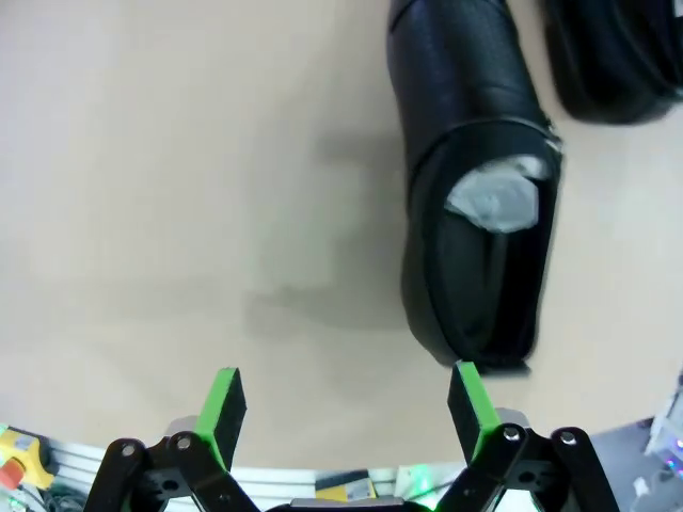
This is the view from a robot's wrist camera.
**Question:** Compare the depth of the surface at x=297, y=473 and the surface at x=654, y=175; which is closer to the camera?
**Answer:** surface at x=654, y=175

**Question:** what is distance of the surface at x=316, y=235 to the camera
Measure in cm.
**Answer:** 24.3

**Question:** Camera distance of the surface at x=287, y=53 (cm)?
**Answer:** 21.5

